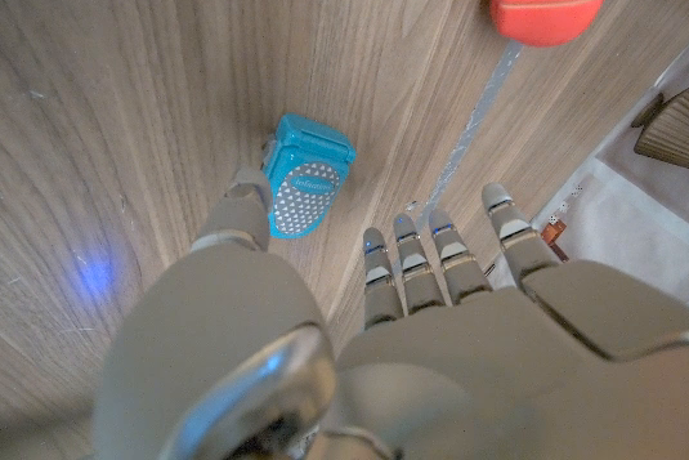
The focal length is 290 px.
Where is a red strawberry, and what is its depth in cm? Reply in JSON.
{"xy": [545, 16], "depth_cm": 15.8}
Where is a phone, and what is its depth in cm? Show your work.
Pixel: (304, 193)
Edges: (274, 236), (324, 124)
Size in pixels = √((324 - 274)² + (236 - 124)²) = 123 px
True size ≈ 8.0 cm
Distance from the camera = focal length · true size / size in pixels = 290 · 8.0 / 123 = 18.9 cm
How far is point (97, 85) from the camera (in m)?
0.131
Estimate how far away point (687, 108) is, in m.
0.295
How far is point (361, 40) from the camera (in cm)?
16.5
